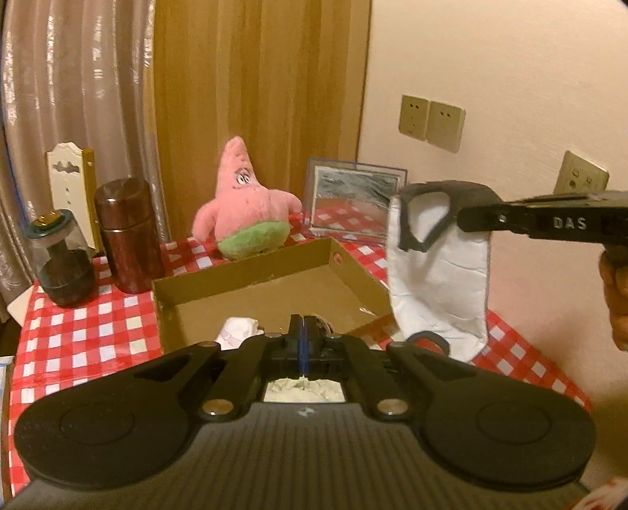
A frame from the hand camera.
farther from lens, the plush star at <244, 204> or the tablecloth at <94, 336>: the plush star
farther item, the box at <270, 292> vs pixel <226, 343>: the box at <270, 292>
front-most of pixel <405, 316>, the canister at <128, 236>: pixel <405, 316>
more remote of pixel <532, 191> and pixel <279, 281>: pixel <279, 281>
pixel <229, 114> distance to camera: 21.9 inches
distance from camera to pixel <210, 4>: 15.6 inches
